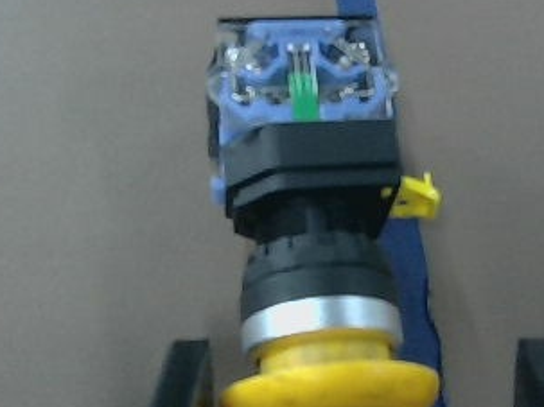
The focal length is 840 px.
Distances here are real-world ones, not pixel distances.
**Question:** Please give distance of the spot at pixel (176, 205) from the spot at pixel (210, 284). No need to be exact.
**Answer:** 19 mm

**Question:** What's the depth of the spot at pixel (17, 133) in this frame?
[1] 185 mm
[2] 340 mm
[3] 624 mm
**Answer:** 1

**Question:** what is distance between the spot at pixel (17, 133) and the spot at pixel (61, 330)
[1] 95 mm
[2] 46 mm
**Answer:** 2

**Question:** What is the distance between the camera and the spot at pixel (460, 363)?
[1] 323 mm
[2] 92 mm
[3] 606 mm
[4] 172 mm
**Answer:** 4

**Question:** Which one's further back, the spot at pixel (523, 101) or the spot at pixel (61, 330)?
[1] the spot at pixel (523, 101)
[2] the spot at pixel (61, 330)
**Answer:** 1

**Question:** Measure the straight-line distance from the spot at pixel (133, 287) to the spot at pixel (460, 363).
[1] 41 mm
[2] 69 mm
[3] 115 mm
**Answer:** 2

